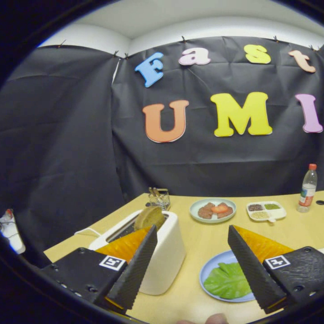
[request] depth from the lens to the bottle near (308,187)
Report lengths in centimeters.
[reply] 32.6 centimeters or so.
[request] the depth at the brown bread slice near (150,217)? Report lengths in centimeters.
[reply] That's 25.1 centimeters.
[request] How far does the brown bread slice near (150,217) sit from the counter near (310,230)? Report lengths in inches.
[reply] It comes to 21.1 inches.
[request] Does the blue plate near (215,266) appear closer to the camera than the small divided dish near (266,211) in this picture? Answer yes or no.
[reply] Yes
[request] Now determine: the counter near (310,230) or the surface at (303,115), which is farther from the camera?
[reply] That's the surface at (303,115).
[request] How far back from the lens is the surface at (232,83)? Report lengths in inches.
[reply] Depth: 28.0 inches.
